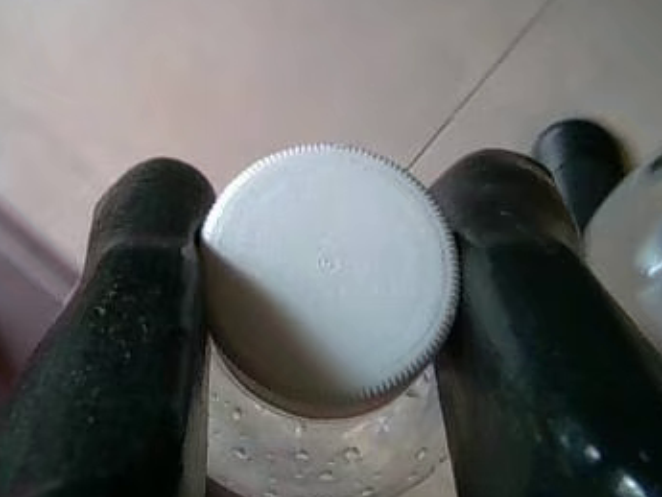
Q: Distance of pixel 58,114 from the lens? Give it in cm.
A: about 67.8 centimetres
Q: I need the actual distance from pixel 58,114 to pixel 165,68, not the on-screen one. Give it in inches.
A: about 4.5 inches
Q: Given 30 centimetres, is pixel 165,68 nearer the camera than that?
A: no
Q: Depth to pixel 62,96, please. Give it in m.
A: about 0.674 metres
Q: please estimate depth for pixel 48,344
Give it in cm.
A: about 6.5 centimetres
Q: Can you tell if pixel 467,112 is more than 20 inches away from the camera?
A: yes
